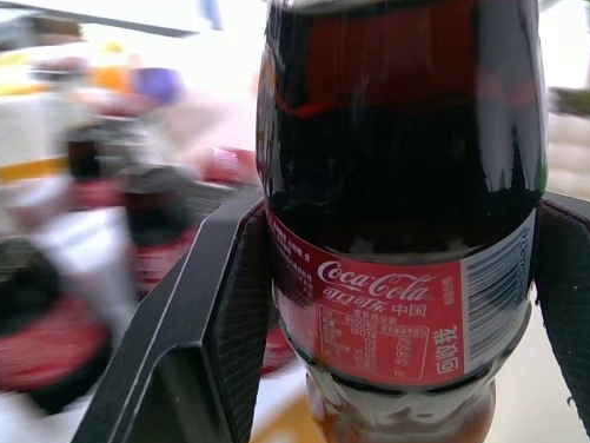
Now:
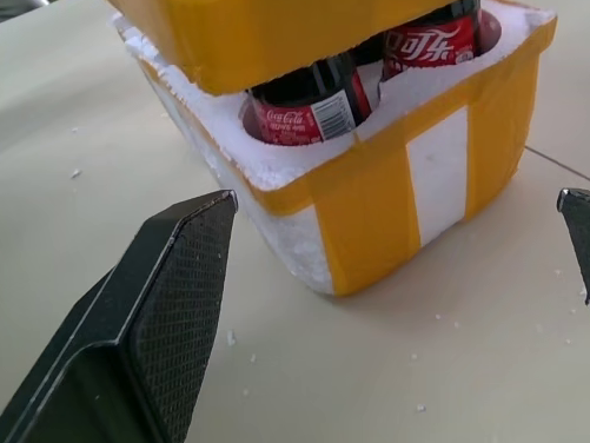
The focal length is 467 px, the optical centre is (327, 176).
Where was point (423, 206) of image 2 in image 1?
out of view
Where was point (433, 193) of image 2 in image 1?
out of view
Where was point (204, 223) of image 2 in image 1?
on the gripper
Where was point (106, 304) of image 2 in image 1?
on the gripper
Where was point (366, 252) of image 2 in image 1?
out of view
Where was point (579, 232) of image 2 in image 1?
on the gripper
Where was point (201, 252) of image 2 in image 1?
on the gripper
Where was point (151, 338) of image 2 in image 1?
on the gripper
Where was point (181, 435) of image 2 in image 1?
on the gripper
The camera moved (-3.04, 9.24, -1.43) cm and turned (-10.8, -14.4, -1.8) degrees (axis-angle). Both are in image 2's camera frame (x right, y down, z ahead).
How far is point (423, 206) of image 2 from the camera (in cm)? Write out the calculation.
In image 1: out of view, so can't triangulate
Depth ~ 22.6 cm
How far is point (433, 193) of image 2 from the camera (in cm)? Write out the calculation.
In image 1: out of view, so can't triangulate
Depth ~ 22.4 cm
